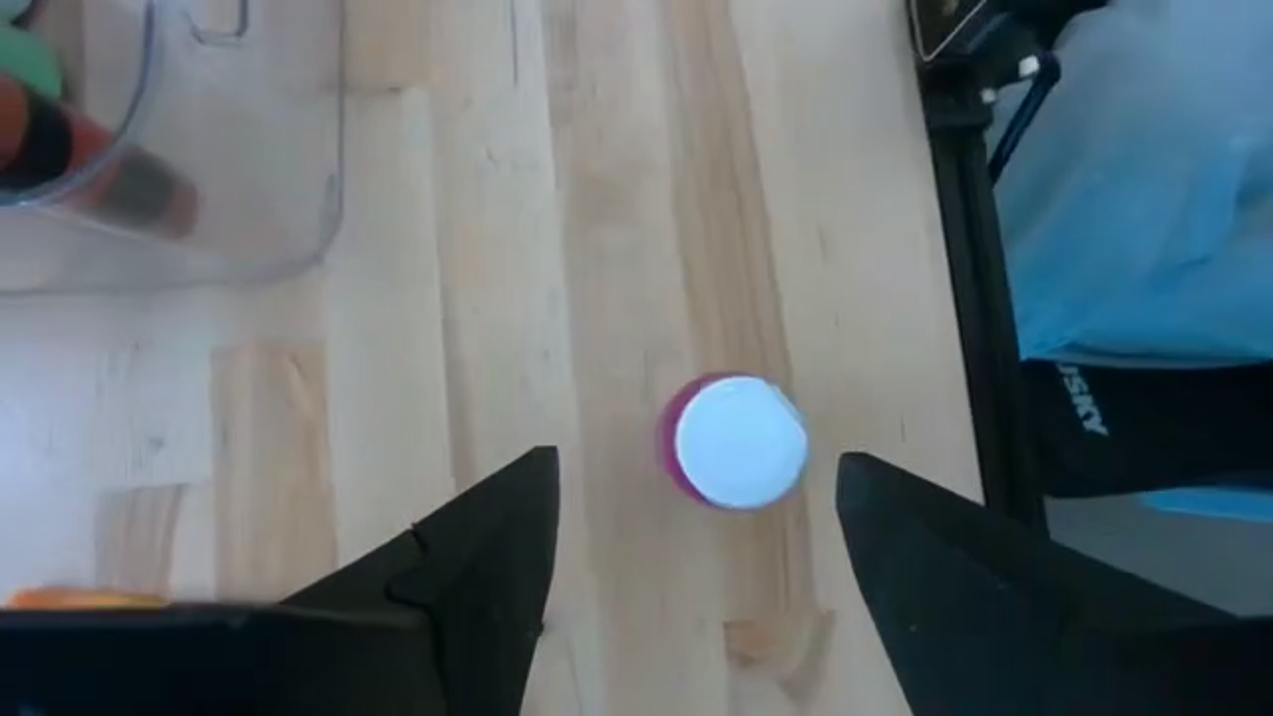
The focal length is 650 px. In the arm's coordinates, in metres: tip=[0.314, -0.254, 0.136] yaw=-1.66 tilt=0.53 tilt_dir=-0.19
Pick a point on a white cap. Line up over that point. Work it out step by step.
White cap: at (734, 442)
Going straight down, the gripper lands at: (684, 476)
Error right in the image ≈ 0.010 m
Error up in the image ≈ 0.007 m
Image right, in the arm's axes = (cos(yaw), sin(yaw)) = (cos(-1.66), sin(-1.66)) = (-0.089, -0.996)
Image up, in the arm's axes = (-sin(yaw), cos(yaw)) = (0.996, -0.089)
Move = error right × image right + error up × image up = 0.010 × (-0.089, -0.996) + 0.007 × (0.996, -0.089) = (0.006, -0.011) m
Target = tip + move = (0.314, -0.254) + (0.006, -0.011) = (0.320, -0.265) m
Length of the move = √(0.006² + (-0.011)²) = 0.013 m
Lined up to begin with (within 0.02 m)? 0.013 < 0.02, so yes
